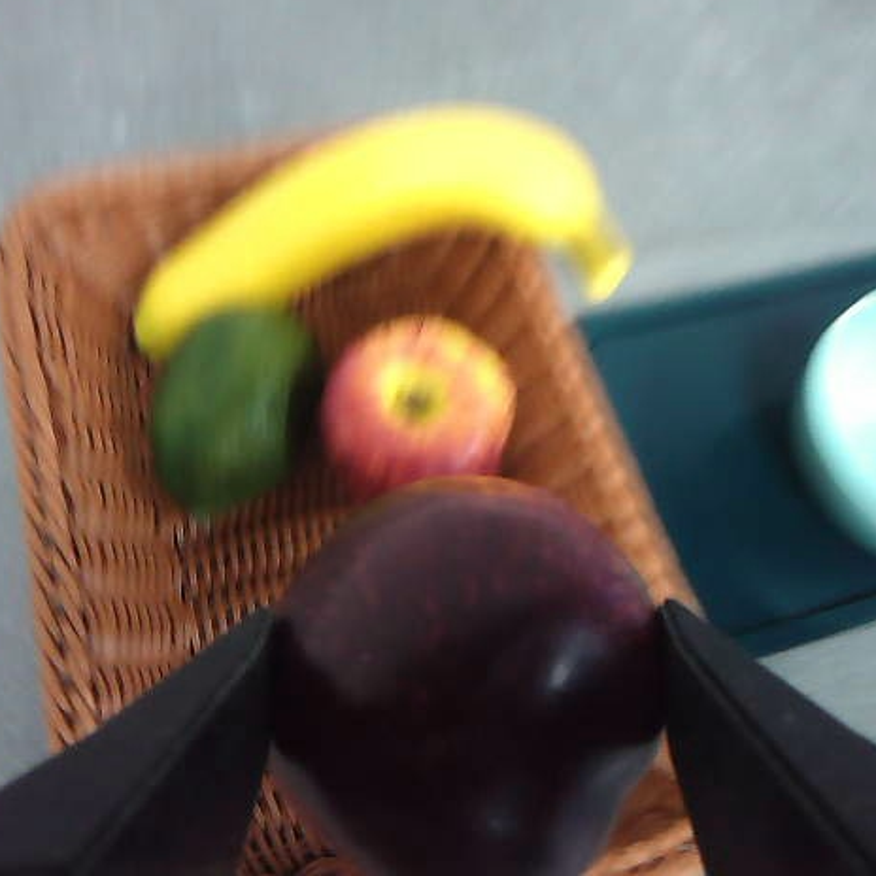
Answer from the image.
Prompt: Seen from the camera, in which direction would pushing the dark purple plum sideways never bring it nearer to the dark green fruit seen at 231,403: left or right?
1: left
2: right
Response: 2

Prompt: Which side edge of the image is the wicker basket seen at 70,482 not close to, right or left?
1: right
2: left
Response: 1

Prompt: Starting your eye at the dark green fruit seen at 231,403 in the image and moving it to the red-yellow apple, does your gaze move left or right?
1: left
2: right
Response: 2

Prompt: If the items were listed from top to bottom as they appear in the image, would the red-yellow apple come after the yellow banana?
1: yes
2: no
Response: 1

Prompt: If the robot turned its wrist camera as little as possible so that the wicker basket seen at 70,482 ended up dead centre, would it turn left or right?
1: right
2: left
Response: 2

